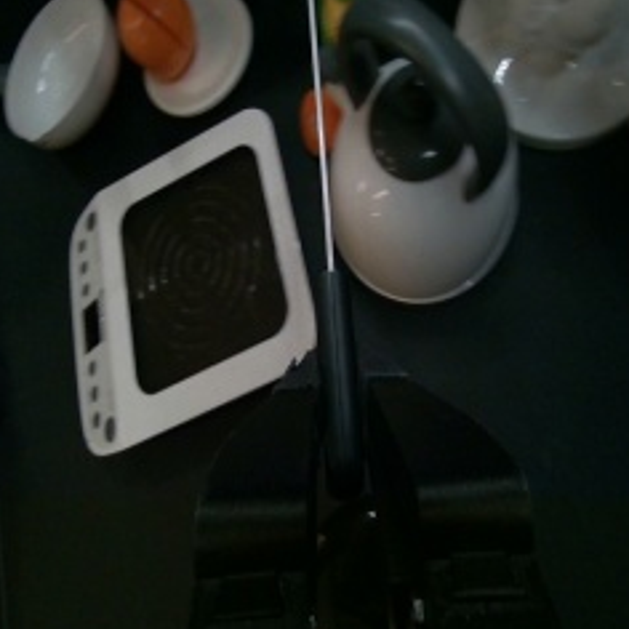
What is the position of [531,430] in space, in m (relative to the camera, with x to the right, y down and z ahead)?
(0.129, 0.052, 0.246)

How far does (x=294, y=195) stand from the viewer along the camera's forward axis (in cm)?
31.8

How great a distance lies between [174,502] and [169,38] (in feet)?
0.917

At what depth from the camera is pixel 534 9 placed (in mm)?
277

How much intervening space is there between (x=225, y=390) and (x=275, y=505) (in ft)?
0.653

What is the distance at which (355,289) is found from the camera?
29.0 cm

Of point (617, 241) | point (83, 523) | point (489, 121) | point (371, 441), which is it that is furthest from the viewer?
point (83, 523)

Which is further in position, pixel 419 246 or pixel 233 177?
pixel 233 177

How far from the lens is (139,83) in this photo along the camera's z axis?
39.1 centimetres

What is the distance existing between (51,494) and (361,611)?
0.809ft

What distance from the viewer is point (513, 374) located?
255 millimetres

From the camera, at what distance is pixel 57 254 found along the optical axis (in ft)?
1.211

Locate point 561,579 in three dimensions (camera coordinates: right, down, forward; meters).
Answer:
(0.135, 0.109, 0.224)

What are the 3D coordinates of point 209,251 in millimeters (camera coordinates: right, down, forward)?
(-75, -33, 300)

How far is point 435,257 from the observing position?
0.247m

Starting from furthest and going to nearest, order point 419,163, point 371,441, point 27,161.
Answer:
1. point 27,161
2. point 419,163
3. point 371,441

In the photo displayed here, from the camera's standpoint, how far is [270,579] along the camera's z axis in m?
0.069

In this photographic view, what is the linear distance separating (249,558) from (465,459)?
0.041 m

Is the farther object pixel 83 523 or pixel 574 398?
pixel 83 523

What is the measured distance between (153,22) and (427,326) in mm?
286

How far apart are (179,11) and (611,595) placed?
42.9 centimetres

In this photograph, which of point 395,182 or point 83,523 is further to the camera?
point 83,523

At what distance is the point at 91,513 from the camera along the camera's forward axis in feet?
0.997
